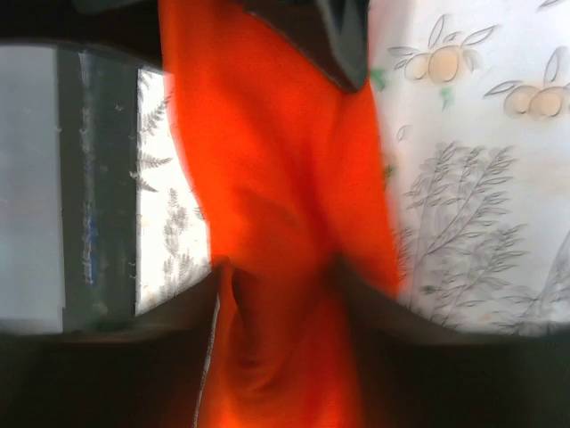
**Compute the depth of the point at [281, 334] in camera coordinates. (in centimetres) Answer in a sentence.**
That's 12.2 cm.

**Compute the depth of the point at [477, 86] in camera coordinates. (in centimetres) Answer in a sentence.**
That's 12.3 cm.

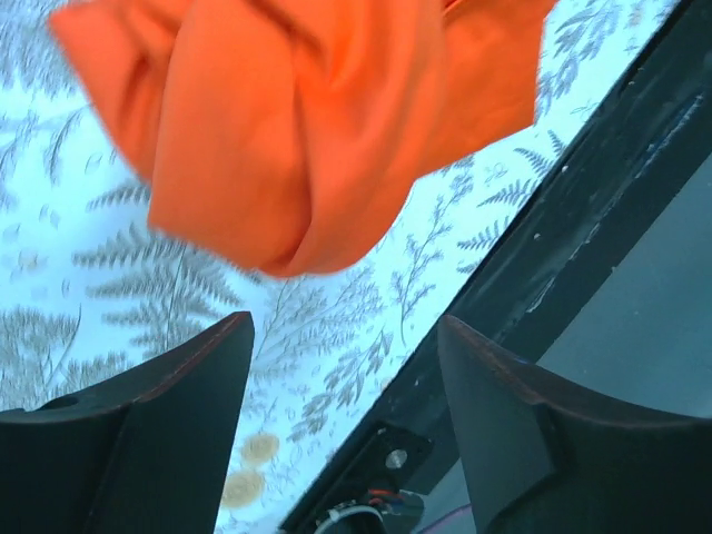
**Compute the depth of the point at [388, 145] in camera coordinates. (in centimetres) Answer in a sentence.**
That's 16.2 cm.

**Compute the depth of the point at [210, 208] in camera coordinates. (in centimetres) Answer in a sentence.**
That's 17.6 cm.

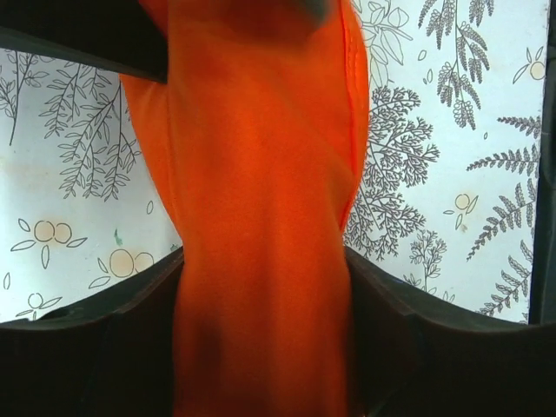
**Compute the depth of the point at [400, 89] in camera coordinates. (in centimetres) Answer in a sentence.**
That's 15.9 cm.

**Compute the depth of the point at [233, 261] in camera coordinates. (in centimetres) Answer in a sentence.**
That's 10.2 cm.

